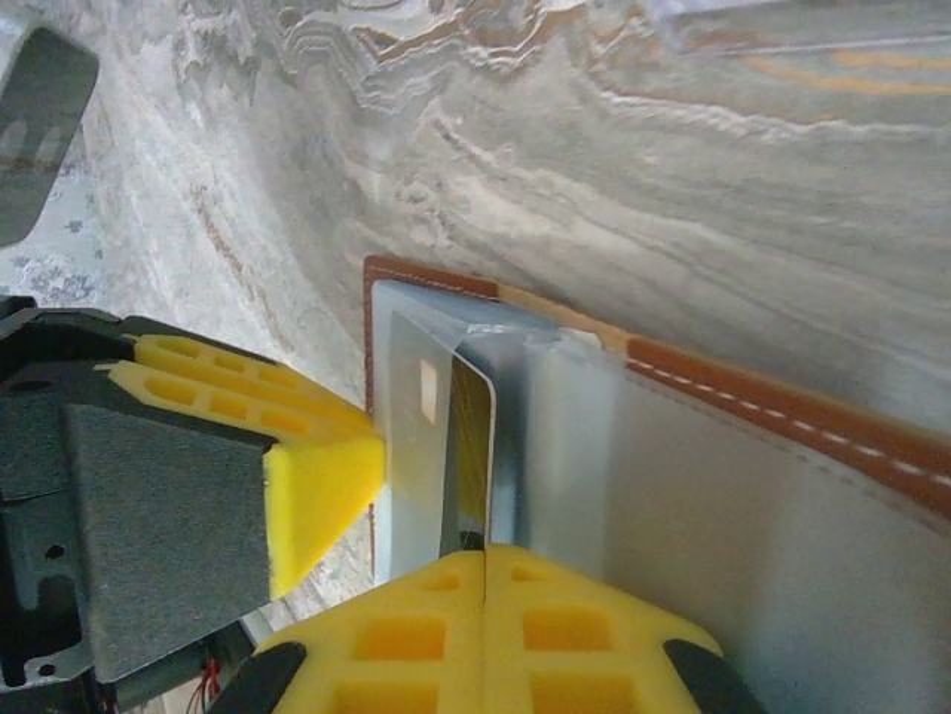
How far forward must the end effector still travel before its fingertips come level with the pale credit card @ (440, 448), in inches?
1.4

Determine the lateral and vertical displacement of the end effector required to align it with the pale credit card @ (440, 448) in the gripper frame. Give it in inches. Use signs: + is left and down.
[+0.4, +0.0]

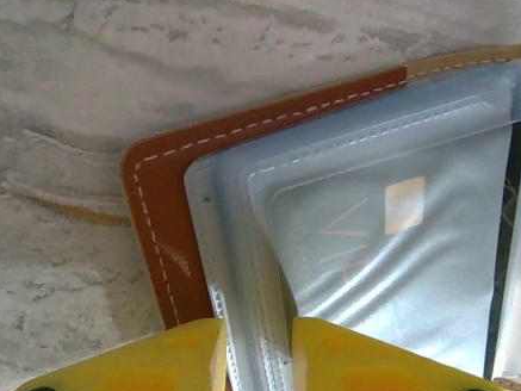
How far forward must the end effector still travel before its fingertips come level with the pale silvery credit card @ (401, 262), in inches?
0.5

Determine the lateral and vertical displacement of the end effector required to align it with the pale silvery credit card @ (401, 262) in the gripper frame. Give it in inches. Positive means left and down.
[-1.2, -0.4]

